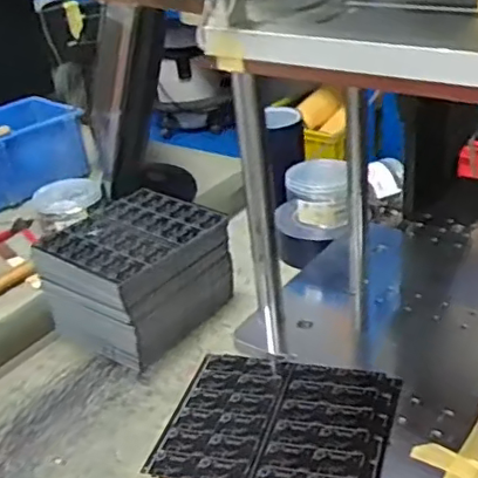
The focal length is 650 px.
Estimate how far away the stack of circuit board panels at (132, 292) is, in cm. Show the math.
Endpoints: (33, 265), (232, 265)
Real size ≈ 22.8 cm
Size in pixels = 232 − 33 = 199 px
Distance = focal length × real size ÷ size in pixels = 650 × 22.8 ÷ 199 = 74.5 cm
